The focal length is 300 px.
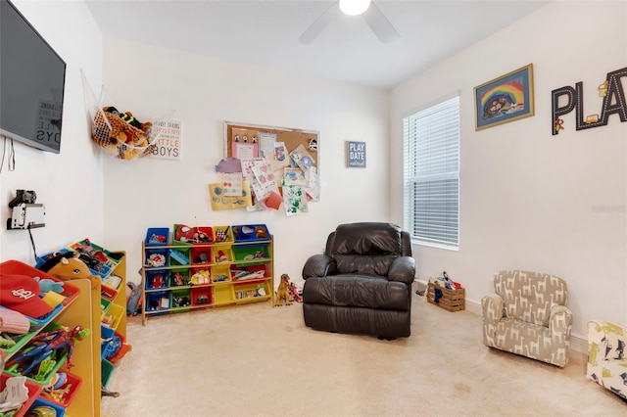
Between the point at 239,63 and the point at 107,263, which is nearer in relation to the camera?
the point at 107,263

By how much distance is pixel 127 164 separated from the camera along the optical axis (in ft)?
9.48

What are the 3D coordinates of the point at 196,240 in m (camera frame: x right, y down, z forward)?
(-1.15, 0.31, 2.97)

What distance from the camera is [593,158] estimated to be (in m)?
2.11

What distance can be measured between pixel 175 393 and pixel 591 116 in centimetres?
323

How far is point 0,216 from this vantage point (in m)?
1.30

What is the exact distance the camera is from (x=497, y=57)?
2.74 metres

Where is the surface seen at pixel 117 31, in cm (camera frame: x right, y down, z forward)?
(-178, -160, 272)

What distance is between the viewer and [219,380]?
1832 millimetres

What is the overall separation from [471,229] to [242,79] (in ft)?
9.45

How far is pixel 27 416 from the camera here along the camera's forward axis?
1.03m

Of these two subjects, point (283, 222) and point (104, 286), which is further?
point (283, 222)

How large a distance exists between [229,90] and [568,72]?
300 cm

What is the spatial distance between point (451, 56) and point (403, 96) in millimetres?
800

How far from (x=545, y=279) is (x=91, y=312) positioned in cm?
282

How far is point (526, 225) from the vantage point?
99.5 inches

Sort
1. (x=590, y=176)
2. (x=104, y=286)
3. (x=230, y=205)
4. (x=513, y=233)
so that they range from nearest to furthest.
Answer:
(x=104, y=286)
(x=590, y=176)
(x=513, y=233)
(x=230, y=205)

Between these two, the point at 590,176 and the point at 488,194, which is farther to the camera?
the point at 488,194

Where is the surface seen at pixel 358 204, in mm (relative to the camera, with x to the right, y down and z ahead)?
(584, -58, 3947)

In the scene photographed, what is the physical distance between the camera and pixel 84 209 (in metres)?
2.29

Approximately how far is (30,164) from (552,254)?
3.44 metres

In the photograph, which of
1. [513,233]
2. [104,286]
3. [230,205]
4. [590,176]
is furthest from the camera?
[230,205]

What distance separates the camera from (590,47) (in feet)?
6.95
